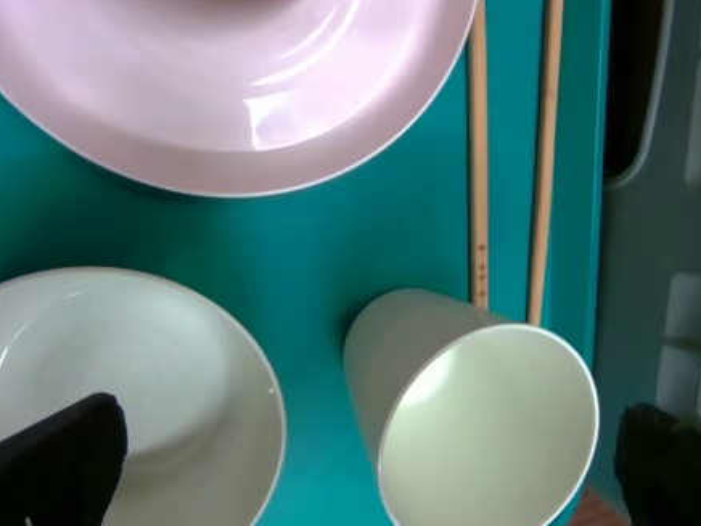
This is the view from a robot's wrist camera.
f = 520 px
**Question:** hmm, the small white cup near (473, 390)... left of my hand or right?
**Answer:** The lateral correction needed for the small white cup near (473, 390) is to the right.

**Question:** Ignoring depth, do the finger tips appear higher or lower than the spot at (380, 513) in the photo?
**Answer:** In the photo, the finger tips appear higher than the spot at (380, 513).

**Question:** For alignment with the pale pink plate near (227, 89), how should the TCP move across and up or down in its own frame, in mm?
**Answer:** Aligning the claw with the pale pink plate near (227, 89) in gripper coordinates takes 55 mm left and 36 mm up.

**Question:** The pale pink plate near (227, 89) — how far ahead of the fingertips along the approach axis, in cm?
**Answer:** Counting only the direction the gripper points, the pale pink plate near (227, 89) is ahead of the jaw tips by 13.3 cm.

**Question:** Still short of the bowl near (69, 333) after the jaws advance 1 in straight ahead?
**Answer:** yes

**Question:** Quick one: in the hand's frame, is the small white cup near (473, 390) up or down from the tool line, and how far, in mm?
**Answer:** The up/down move of the end effector in its own frame that lines it up with the small white cup near (473, 390) is 84 mm down.

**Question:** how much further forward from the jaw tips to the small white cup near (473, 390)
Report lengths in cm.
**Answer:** Along the tool axis, the small white cup near (473, 390) sits beyond the tool tip by 10.1 cm.

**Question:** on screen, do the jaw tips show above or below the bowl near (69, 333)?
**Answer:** In the photo, the jaw tips are below the bowl near (69, 333).

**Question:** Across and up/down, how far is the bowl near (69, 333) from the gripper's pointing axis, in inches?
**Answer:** To center the bowl near (69, 333) on the tool axis, the gripper moves 4.5 in left and 1.9 in down.

